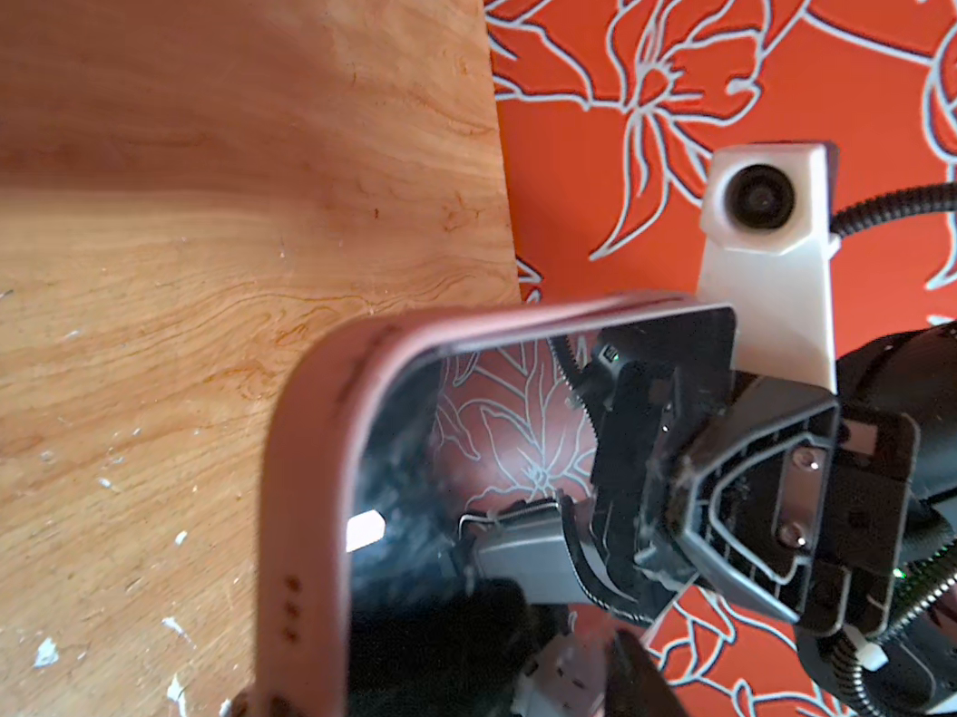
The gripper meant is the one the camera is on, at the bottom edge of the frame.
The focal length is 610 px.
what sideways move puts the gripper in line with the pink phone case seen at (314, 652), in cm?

About 1.2 centimeters left, I think.

